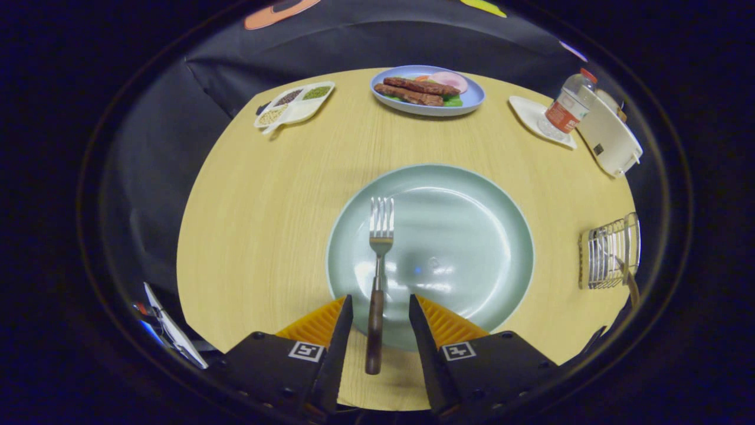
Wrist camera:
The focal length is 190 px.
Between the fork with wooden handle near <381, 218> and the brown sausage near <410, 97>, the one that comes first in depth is the fork with wooden handle.
